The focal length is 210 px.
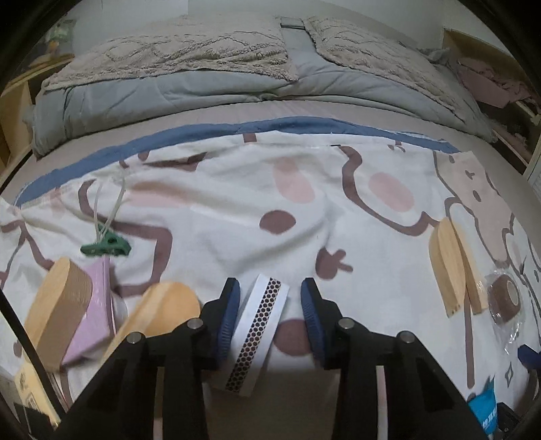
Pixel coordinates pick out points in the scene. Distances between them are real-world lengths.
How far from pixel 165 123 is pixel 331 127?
304 mm

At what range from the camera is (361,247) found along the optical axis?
5.47 inches

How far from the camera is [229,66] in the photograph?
350 millimetres

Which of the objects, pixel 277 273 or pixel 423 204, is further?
pixel 423 204

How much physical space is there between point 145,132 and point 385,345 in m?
0.427

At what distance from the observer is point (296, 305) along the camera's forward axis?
0.113 m

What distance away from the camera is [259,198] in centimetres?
15.5

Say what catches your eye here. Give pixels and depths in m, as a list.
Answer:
- matchbox (257, 333): 0.099 m
- soft bedsheet (220, 202): 0.150 m

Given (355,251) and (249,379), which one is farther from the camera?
(355,251)

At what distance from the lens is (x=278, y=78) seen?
0.382 m

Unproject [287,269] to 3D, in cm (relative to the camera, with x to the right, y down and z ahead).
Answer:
(1.1, 2.2, 12.5)

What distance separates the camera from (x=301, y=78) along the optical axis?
398 mm

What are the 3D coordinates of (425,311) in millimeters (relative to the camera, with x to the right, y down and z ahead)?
(111, 55, 108)

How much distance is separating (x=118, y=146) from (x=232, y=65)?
31.8 centimetres

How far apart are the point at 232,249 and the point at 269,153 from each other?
9.0cm

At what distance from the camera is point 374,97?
44.4 centimetres

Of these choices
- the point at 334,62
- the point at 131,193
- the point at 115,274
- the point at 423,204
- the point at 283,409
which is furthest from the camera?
the point at 334,62

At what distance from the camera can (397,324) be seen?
0.104 m
